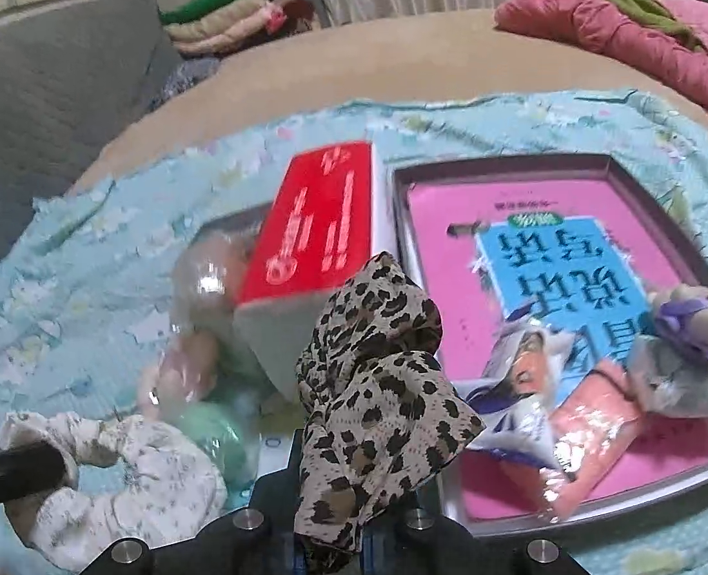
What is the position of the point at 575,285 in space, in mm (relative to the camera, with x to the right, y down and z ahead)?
(156, -6, 250)

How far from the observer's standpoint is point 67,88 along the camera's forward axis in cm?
81.9

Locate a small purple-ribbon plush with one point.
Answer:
(692, 341)

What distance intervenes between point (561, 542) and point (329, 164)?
273mm

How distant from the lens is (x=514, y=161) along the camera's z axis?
0.341 m

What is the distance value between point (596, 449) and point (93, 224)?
68.4 cm

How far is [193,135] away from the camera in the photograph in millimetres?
701

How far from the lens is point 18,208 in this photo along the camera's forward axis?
0.624 m

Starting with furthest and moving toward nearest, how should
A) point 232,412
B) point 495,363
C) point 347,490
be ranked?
point 232,412
point 495,363
point 347,490

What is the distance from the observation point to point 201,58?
5.145ft

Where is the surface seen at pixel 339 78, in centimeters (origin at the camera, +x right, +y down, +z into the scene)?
(-2.6, -43.7, 74.9)

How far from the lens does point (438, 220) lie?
0.324 metres

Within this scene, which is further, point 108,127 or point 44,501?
point 108,127

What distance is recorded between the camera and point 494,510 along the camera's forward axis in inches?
6.17

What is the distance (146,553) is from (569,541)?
181 millimetres

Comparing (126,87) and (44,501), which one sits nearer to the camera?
(44,501)

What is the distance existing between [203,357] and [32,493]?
0.141 meters

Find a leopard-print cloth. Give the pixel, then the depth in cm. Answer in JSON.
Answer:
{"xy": [376, 387], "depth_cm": 9.3}

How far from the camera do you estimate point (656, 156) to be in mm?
352
